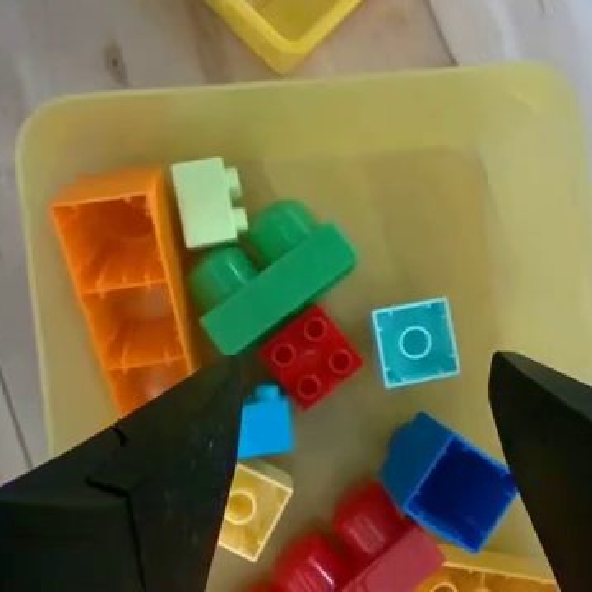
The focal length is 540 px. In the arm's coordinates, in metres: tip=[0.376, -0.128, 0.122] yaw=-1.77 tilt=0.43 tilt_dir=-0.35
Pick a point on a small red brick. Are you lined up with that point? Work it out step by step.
Small red brick: pixel (309, 352)
Where the gripper would land: (336, 359)
Error right in the picture ≈ -0.011 m
Error up in the picture ≈ 0.003 m
Picture right, in the arm's axes = (cos(yaw), sin(yaw)) = (cos(-1.77), sin(-1.77)) = (-0.198, -0.980)
Picture up, in the arm's axes = (-sin(yaw), cos(yaw)) = (0.980, -0.198)
Move = error right × picture right + error up × picture up = -0.011 × (-0.198, -0.980) + 0.003 × (0.980, -0.198) = (0.005, 0.010) m
New position = tip + move = (0.376, -0.128) + (0.005, 0.010) = (0.381, -0.118) m
Distance to move = √(0.005² + 0.010²) = 0.011 m
Lined up (within 0.02 m)? 0.011 < 0.02, so yes
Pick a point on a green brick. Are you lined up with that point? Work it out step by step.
Green brick: pixel (277, 283)
Where the gripper would land: (336, 359)
Error right in the picture ≈ -0.023 m
Error up in the picture ≈ 0.030 m
Picture right, in the arm's axes = (cos(yaw), sin(yaw)) = (cos(-1.77), sin(-1.77)) = (-0.198, -0.980)
Picture up, in the arm's axes = (-sin(yaw), cos(yaw)) = (0.980, -0.198)
Move = error right × picture right + error up × picture up = -0.023 × (-0.198, -0.980) + 0.030 × (0.980, -0.198) = (0.034, 0.017) m
New position = tip + move = (0.376, -0.128) + (0.034, 0.017) = (0.410, -0.111) m
Distance to move = √(0.034² + 0.017²) = 0.038 m
Lined up (within 0.02 m)? 0.038 ≥ 0.02, so no
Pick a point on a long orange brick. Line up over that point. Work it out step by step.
Long orange brick: pixel (112, 282)
Where the gripper would land: (336, 359)
Error right in the picture ≈ -0.079 m
Error up in the picture ≈ 0.028 m
Picture right, in the arm's axes = (cos(yaw), sin(yaw)) = (cos(-1.77), sin(-1.77)) = (-0.198, -0.980)
Picture up, in the arm's axes = (-sin(yaw), cos(yaw)) = (0.980, -0.198)
Move = error right × picture right + error up × picture up = -0.079 × (-0.198, -0.980) + 0.028 × (0.980, -0.198) = (0.043, 0.072) m
New position = tip + move = (0.376, -0.128) + (0.043, 0.072) = (0.419, -0.056) m
Distance to move = √(0.043² + 0.072²) = 0.084 m
Already lined up (within 0.02 m)? 0.084 ≥ 0.02, so no
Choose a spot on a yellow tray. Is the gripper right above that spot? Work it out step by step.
Yellow tray: pixel (548, 99)
Where the gripper would land: (336, 359)
Error right in the picture ≈ 0.075 m
Error up in the picture ≈ 0.096 m
Picture right, in the arm's axes = (cos(yaw), sin(yaw)) = (cos(-1.77), sin(-1.77)) = (-0.198, -0.980)
Picture up, in the arm's axes = (-sin(yaw), cos(yaw)) = (0.980, -0.198)
Move = error right × picture right + error up × picture up = 0.075 × (-0.198, -0.980) + 0.096 × (0.980, -0.198) = (0.079, -0.093) m
New position = tip + move = (0.376, -0.128) + (0.079, -0.093) = (0.455, -0.221) m
Distance to move = √(0.079² + (-0.093)²) = 0.122 m
Lined up (within 0.02 m)? 0.122 ≥ 0.02, so no
